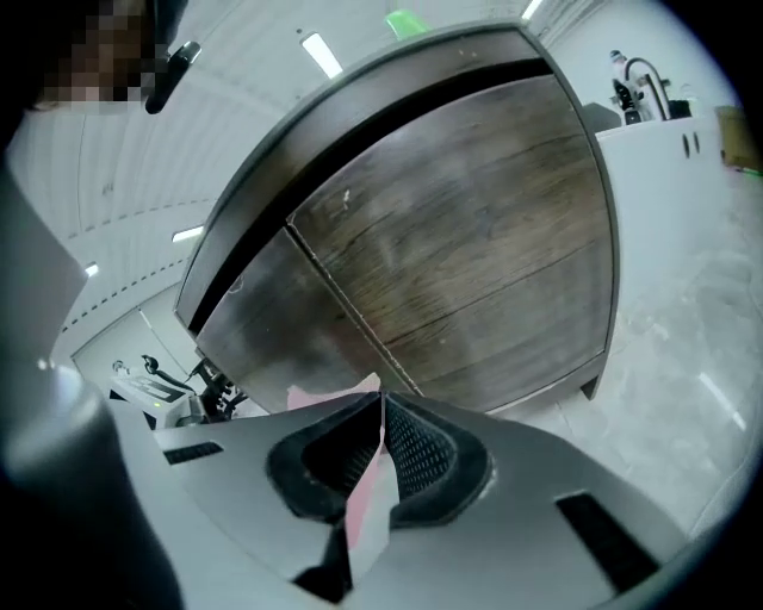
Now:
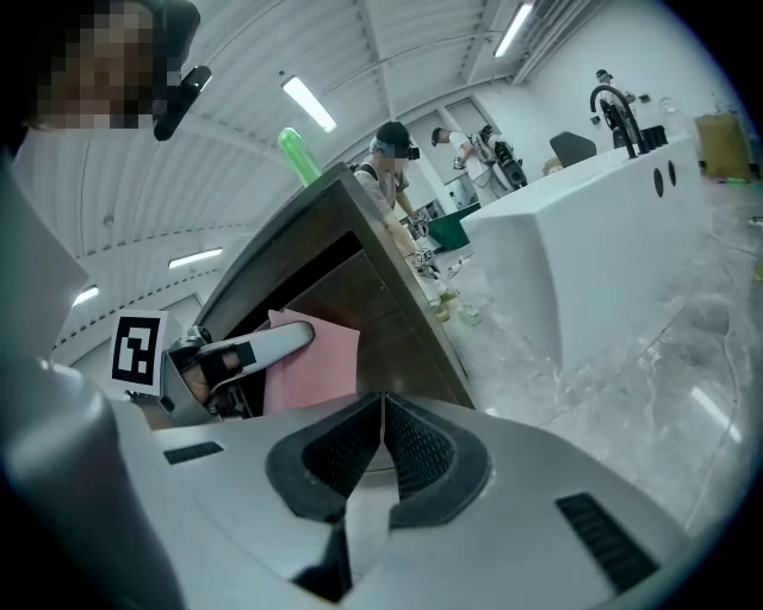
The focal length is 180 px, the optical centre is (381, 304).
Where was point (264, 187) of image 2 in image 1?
hidden
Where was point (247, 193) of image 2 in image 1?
hidden
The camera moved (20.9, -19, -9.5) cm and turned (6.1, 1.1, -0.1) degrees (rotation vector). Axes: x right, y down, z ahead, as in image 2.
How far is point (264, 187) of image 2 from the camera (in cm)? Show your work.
In image 1: hidden, so can't triangulate
Estimated depth ≈ 264.3 cm
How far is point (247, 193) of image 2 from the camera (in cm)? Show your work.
In image 1: hidden, so can't triangulate
Estimated depth ≈ 245.9 cm
